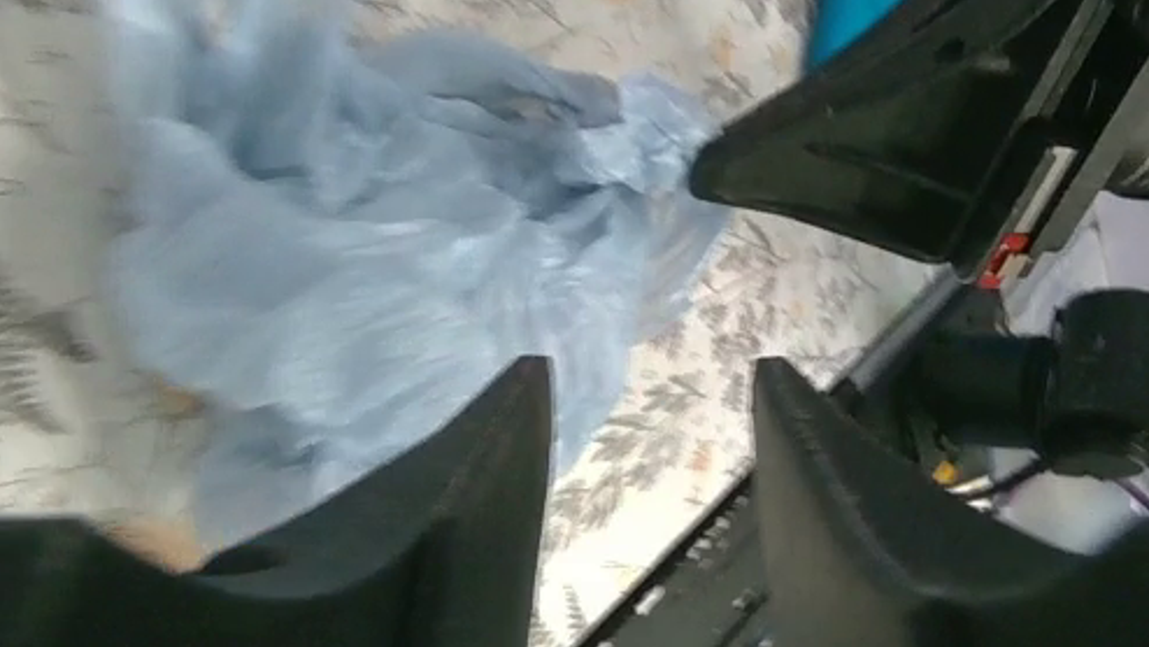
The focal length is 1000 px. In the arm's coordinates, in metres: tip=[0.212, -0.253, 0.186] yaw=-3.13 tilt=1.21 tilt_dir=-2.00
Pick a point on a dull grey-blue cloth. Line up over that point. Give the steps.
Dull grey-blue cloth: at (415, 210)
Where the gripper would land: (332, 366)
Offset right in the image ~ 0.022 m
Offset up in the image ~ 0.037 m
Image right, in the arm's axes = (cos(yaw), sin(yaw)) = (cos(-3.13), sin(-3.13)) = (-1.000, -0.012)
Image up, in the arm's axes = (-sin(yaw), cos(yaw)) = (0.012, -1.000)
Move = offset right * image right + offset up * image up = 0.022 * (-1.000, -0.012) + 0.037 * (0.012, -1.000) = (-0.022, -0.037) m
Goal = tip + move = (0.212, -0.253) + (-0.022, -0.037) = (0.190, -0.290) m
Distance to move = sqrt((-0.022)**2 + (-0.037)**2) = 0.043 m
Lined up before the move (within 0.02 m)? 0.043 >= 0.02, so no
